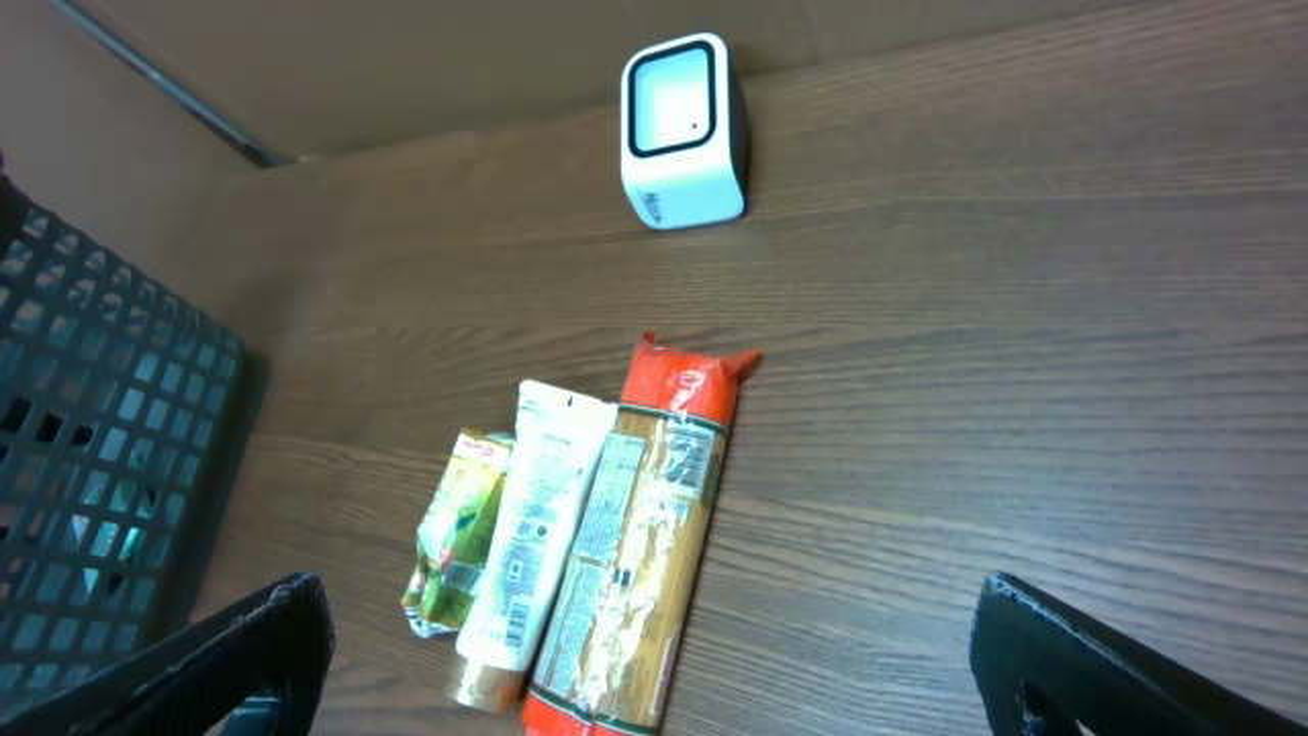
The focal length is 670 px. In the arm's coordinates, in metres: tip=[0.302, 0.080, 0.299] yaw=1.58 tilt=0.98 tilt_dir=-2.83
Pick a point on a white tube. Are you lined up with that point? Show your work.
White tube: pixel (565, 420)
Going straight down, the gripper lands at: (884, 684)
Gap right in the picture ≈ -0.187 m
Gap up in the picture ≈ 0.169 m
Picture right, in the arm's axes = (cos(yaw), sin(yaw)) = (cos(1.58), sin(1.58)) = (-0.009, 1.000)
Picture up, in the arm's axes = (-sin(yaw), cos(yaw)) = (-1.000, -0.009)
Move = gap right * picture right + gap up * picture up = -0.187 * (-0.009, 1.000) + 0.169 * (-1.000, -0.009) = (-0.167, -0.189) m
New position = tip + move = (0.302, 0.080) + (-0.167, -0.189) = (0.135, -0.109) m
Distance to move = sqrt((-0.167)^2 + (-0.189)^2) = 0.252 m
Lined up (within 0.02 m)? 0.252 >= 0.02, so no
